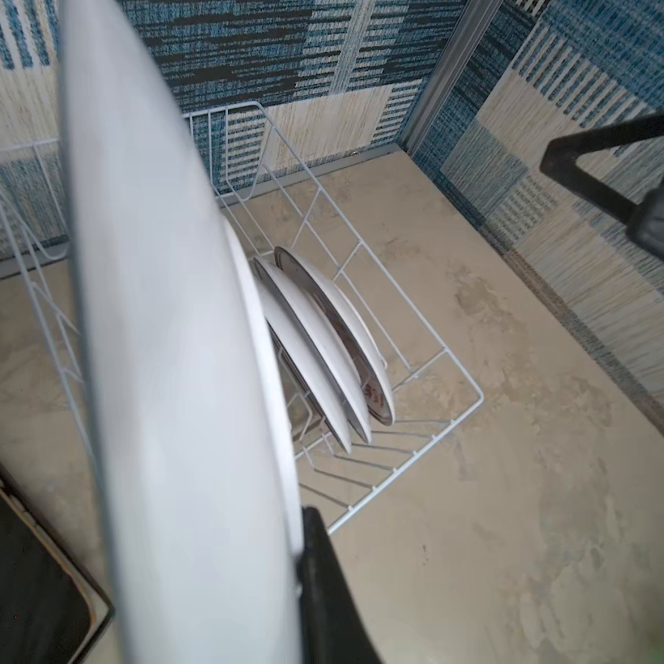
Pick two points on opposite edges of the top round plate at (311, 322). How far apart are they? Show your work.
Physical span: about 14.1 cm
Edges: (271, 264), (369, 419)
Apparent span = sqrt((369 - 271)^2 + (419 - 264)^2) = 183 px
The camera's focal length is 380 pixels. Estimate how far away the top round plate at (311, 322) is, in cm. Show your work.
Distance from the camera = focal length * physical span / apparent span = 380 * 14.1 / 183 = 29.3 cm
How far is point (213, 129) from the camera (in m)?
0.513
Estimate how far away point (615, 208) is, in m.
0.193
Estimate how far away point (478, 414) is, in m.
0.497
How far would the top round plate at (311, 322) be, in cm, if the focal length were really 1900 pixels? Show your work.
Distance from the camera = focal length * physical span / apparent span = 1900 * 14.1 / 183 = 146.4 cm
